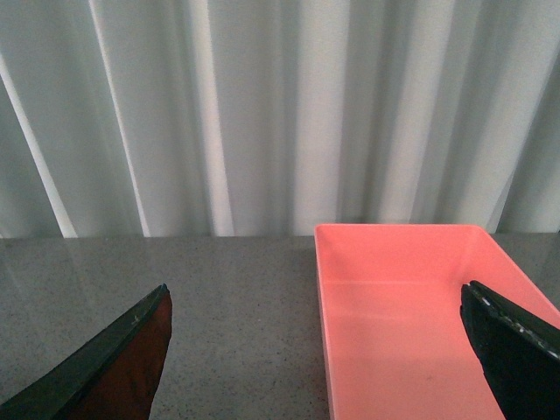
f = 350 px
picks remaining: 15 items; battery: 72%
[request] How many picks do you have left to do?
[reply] 15 items
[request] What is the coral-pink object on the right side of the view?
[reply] It is an open, empty plastic bin.
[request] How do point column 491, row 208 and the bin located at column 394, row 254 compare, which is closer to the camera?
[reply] bin located at column 394, row 254
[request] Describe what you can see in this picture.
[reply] Two dark gripper fingers reach in over a speckled dark grey surface with an empty coral-pink bin on the right, and a pale grey curtain hangs behind.
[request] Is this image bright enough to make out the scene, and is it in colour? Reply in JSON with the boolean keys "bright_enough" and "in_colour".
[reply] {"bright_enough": true, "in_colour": true}
